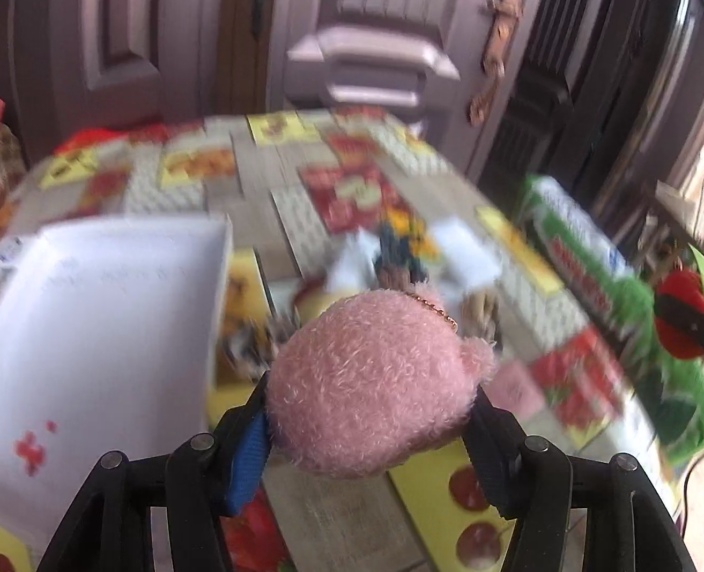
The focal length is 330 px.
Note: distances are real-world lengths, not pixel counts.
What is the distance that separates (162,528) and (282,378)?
177mm

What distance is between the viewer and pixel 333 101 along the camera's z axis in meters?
0.824

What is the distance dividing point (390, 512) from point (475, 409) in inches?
6.04

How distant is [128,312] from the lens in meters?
0.257

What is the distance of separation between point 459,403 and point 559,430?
0.242 m

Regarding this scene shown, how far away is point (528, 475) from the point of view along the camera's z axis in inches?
2.44

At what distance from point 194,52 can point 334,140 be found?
0.476 meters

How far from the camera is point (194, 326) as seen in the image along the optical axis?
26.2cm

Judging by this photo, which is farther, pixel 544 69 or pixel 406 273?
pixel 544 69

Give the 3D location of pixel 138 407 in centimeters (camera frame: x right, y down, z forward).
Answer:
(-16.6, 9.0, 20.3)

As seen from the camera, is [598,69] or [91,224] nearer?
[91,224]

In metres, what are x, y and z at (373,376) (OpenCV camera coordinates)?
(0.006, 0.024, 0.087)

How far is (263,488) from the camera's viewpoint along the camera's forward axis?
0.613 ft

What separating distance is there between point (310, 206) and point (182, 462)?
0.372 metres

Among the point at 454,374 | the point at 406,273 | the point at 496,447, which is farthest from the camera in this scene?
the point at 406,273

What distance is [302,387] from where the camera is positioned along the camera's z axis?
0.089m

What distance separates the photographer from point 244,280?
311 millimetres

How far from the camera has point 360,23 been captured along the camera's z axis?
665 millimetres

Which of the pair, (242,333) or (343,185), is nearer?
(242,333)

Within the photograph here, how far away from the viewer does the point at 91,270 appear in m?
0.278

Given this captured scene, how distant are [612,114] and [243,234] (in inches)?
70.58

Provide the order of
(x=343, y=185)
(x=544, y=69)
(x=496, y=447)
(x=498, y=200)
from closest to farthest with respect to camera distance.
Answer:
(x=496, y=447) < (x=343, y=185) < (x=544, y=69) < (x=498, y=200)

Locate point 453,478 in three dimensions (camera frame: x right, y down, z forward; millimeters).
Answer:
(75, 144, 209)
